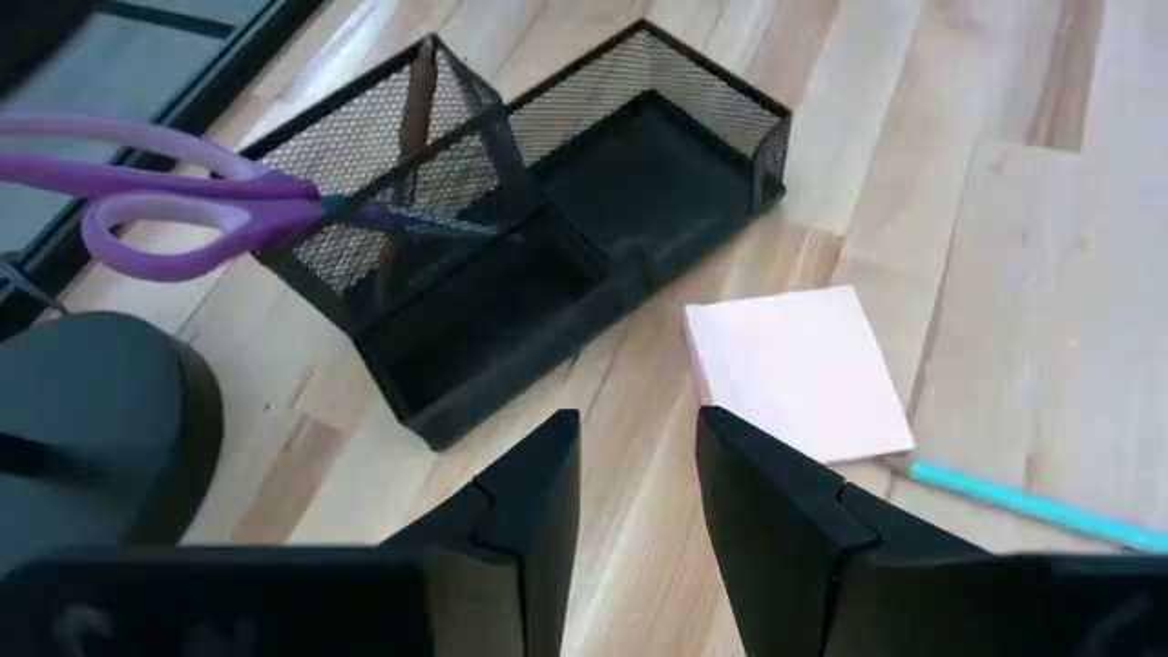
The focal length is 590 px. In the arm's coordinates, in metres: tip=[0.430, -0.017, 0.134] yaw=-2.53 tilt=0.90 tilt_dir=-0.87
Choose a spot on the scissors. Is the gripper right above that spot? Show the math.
Scissors: pixel (165, 201)
Where the gripper would land: (656, 567)
Error right in the image ≈ -0.142 m
Error up in the image ≈ 0.087 m
Image right, in the arm's axes = (cos(yaw), sin(yaw)) = (cos(-2.53), sin(-2.53)) = (-0.819, -0.574)
Image up, in the arm's axes = (-sin(yaw), cos(yaw)) = (0.574, -0.819)
Move = error right × image right + error up × image up = -0.142 × (-0.819, -0.574) + 0.087 × (0.574, -0.819) = (0.166, 0.010) m
Goal = tip + move = (0.430, -0.017) + (0.166, 0.010) = (0.596, -0.007) m
Distance to move = √(0.166² + 0.010²) = 0.166 m
Lined up (within 0.02 m)? 0.166 ≥ 0.02, so no
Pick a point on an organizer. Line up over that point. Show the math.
Organizer: pixel (546, 238)
Where the gripper would land: (656, 567)
Error right in the image ≈ -0.042 m
Error up in the image ≈ 0.141 m
Image right, in the arm's axes = (cos(yaw), sin(yaw)) = (cos(-2.53), sin(-2.53)) = (-0.819, -0.574)
Image up, in the arm's axes = (-sin(yaw), cos(yaw)) = (0.574, -0.819)
Move = error right × image right + error up × image up = -0.042 × (-0.819, -0.574) + 0.141 × (0.574, -0.819) = (0.115, -0.091) m
Goal = tip + move = (0.430, -0.017) + (0.115, -0.091) = (0.545, -0.108) m
Distance to move = √(0.115² + (-0.091)²) = 0.147 m
Lined up before moving (within 0.02 m)? 0.147 ≥ 0.02, so no
